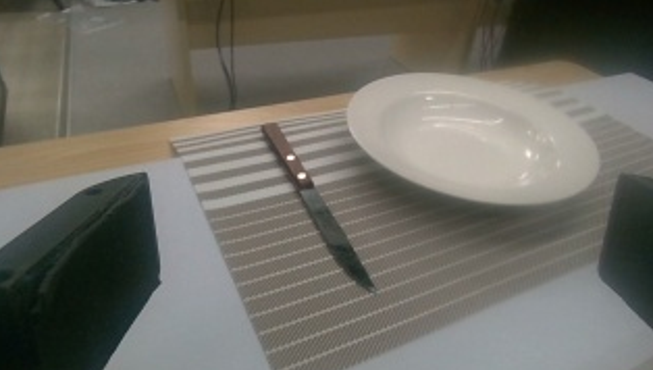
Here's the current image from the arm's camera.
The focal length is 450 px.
Operator: Depth-wise, point 649,111 or the knife: which comes first? Reply in plain English. If it isn't there, say "NOT_FOUND".
Robot: Between point 649,111 and the knife, the lens is nearest to the knife.
Operator: How far into the scene is the striped grey placemat at 441,244, counting from the camera? Reply in plain English. If it isn't there, say "NOT_FOUND".
Robot: The depth of the striped grey placemat at 441,244 is 32.3 centimetres.
Operator: How far away from the viewer does point 312,82 sit? Reply in plain English.
Robot: The distance between the camera and point 312,82 comes out to 211.8 centimetres.
Operator: Check whether the distance from the camera to the white deep plate at 471,138 exceeds 67 centimetres. If it isn't there, say "NOT_FOUND".
Robot: no
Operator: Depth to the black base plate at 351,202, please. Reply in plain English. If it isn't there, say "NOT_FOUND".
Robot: NOT_FOUND
